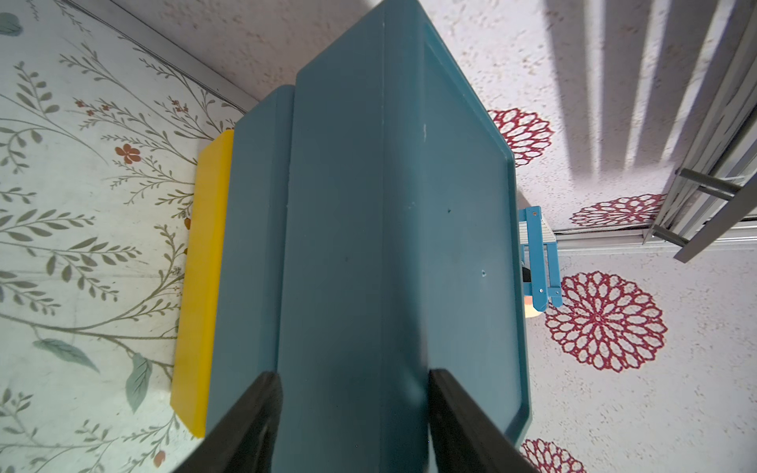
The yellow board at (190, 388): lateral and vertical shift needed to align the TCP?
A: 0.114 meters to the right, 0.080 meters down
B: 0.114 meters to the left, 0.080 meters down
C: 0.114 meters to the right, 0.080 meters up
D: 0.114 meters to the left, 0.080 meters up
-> B
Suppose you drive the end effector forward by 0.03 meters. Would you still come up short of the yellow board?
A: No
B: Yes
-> B
